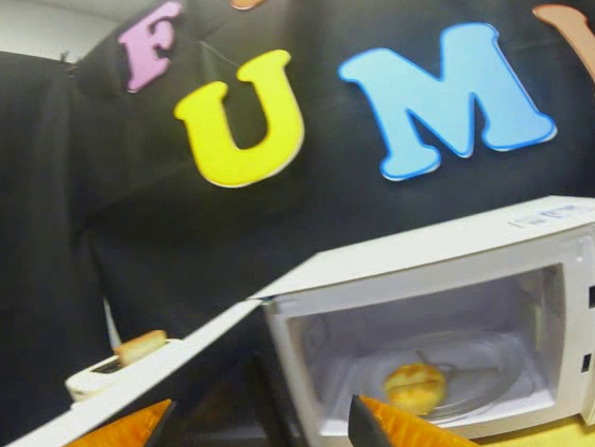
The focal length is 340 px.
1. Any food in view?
yep
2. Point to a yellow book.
can't see any yellow book
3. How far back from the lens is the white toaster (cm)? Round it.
42
